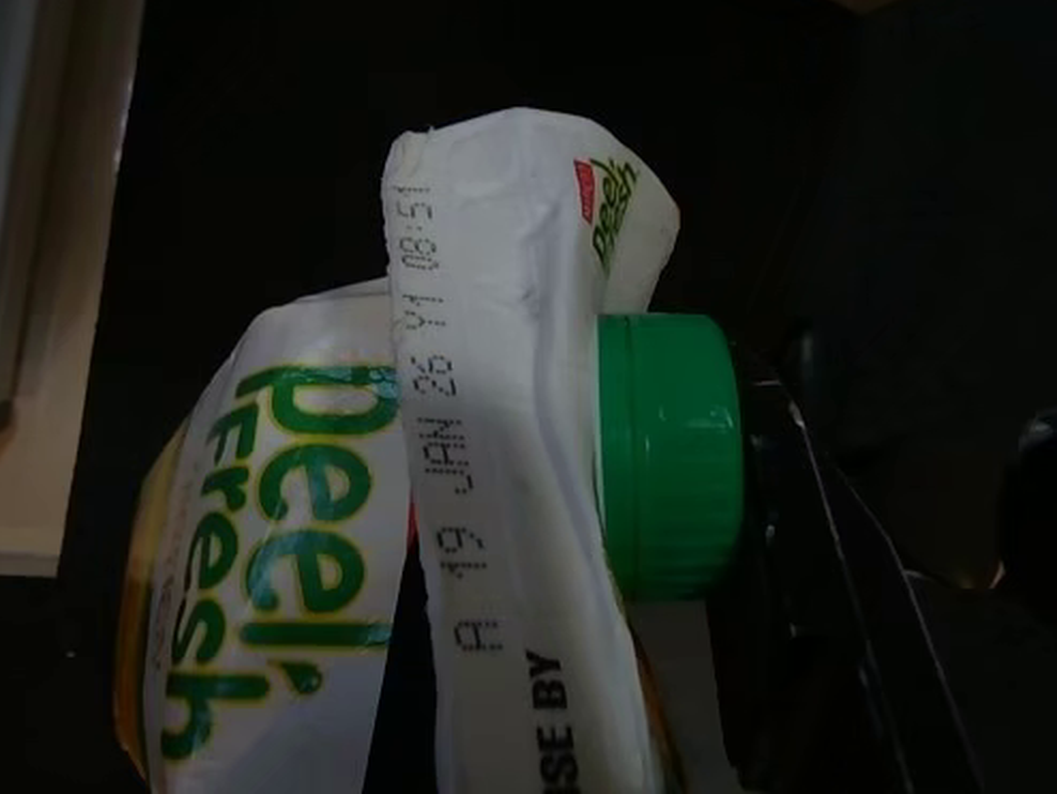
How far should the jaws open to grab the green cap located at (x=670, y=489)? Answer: 1 cm
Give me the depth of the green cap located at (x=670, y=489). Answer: 7 cm
